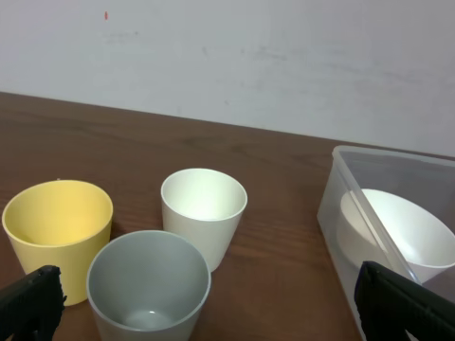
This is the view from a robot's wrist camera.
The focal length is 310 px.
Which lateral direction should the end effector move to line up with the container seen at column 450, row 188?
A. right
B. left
A
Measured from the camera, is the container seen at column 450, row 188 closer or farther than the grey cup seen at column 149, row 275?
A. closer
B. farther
B
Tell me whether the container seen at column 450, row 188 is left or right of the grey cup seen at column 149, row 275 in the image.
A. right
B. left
A
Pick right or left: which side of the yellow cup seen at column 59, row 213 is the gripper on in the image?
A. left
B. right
B
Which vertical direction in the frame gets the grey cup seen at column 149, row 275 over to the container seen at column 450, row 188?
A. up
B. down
A
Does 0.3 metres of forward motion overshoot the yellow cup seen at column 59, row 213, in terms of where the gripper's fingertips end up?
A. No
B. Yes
B
